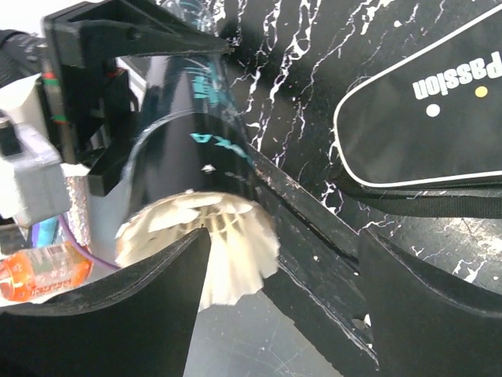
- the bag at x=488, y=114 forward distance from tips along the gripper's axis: 144 millimetres.
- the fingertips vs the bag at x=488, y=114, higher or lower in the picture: Lower.
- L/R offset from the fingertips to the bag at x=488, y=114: Right: 165 millimetres.
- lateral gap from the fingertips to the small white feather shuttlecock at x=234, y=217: Left: 20 millimetres.
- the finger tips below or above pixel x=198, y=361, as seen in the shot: Above.
